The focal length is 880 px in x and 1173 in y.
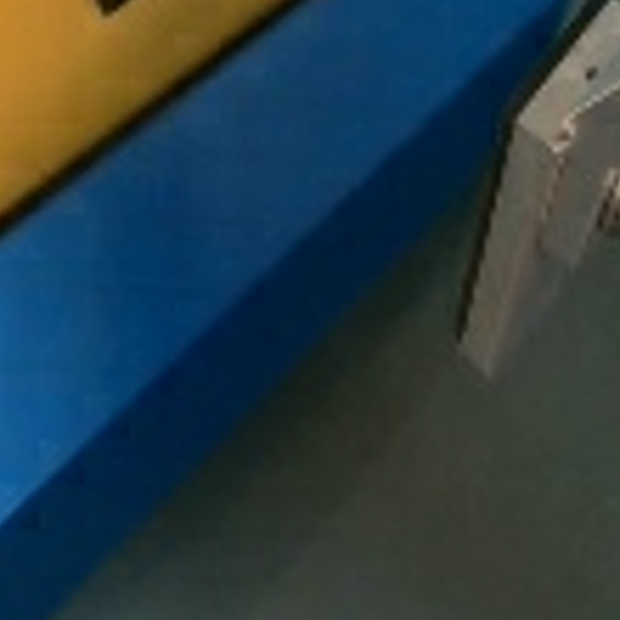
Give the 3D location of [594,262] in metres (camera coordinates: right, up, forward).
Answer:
(0.072, 0.009, 0.230)

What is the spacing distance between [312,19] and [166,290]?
68 millimetres

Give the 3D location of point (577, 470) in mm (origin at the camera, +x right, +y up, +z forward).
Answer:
(59, -27, 201)

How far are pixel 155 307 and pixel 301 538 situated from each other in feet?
0.167

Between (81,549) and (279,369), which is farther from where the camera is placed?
(279,369)

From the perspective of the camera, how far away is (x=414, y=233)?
22.3 cm

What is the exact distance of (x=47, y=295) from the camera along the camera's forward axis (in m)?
0.158

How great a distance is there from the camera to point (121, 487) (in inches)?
6.46

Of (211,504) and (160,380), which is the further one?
(211,504)

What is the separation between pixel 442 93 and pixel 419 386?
0.164 feet

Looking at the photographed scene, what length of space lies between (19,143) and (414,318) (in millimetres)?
98

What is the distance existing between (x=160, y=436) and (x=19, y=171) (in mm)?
71

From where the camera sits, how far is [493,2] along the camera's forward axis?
0.214m

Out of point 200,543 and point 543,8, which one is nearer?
point 200,543

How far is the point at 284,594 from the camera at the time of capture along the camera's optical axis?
17.8 centimetres

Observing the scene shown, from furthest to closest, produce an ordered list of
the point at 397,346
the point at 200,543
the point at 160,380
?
the point at 397,346 > the point at 200,543 > the point at 160,380

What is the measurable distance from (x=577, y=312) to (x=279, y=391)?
77mm

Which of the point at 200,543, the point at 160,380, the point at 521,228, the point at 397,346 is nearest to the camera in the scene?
the point at 521,228

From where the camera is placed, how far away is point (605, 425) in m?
0.207

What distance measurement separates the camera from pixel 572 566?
0.189 m

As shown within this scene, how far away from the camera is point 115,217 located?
6.64 inches

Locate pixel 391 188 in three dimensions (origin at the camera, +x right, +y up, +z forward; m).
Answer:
(0.018, 0.020, 0.196)

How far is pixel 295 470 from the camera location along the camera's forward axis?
19.1 centimetres
